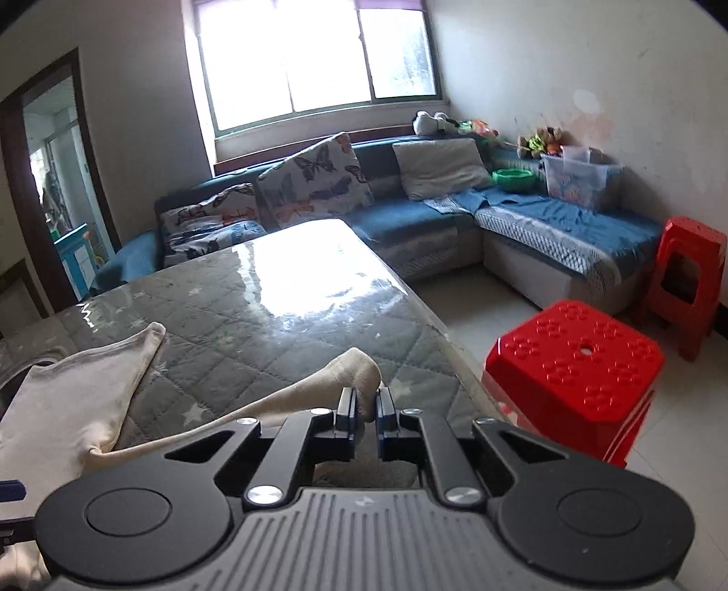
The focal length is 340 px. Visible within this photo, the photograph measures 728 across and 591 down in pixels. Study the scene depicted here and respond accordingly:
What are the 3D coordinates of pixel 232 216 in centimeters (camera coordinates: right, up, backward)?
(-75.1, 56.5, -177.3)

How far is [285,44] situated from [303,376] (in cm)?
298.7

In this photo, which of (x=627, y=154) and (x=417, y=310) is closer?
(x=417, y=310)

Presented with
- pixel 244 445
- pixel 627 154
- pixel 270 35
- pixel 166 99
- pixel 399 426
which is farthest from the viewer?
pixel 270 35

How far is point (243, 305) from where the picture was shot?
0.385m

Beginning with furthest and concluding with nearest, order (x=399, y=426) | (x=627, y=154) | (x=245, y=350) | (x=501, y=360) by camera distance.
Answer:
(x=627, y=154) > (x=501, y=360) > (x=245, y=350) > (x=399, y=426)

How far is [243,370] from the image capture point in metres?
0.280

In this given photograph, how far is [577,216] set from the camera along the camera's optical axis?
1.303 meters

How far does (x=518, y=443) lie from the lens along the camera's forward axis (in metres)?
0.081

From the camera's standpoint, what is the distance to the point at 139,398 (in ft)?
0.861

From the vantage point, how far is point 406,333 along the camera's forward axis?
28.9 centimetres

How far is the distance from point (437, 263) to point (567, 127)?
1213 millimetres

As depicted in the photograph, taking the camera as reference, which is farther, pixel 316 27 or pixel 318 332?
pixel 316 27

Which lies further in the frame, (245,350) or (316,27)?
(316,27)

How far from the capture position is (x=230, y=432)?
0.085 meters

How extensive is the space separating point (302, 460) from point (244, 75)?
9.940ft

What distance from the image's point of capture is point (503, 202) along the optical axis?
5.188 ft

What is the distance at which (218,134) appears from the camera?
227.9 centimetres

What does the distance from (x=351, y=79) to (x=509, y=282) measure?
2210 millimetres

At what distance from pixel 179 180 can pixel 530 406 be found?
219.5 centimetres

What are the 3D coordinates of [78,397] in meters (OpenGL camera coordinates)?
(-0.312, -0.089, -0.263)

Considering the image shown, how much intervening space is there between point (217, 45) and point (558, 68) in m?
2.525

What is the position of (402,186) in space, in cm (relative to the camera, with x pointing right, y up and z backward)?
(24.4, 82.8, -204.9)
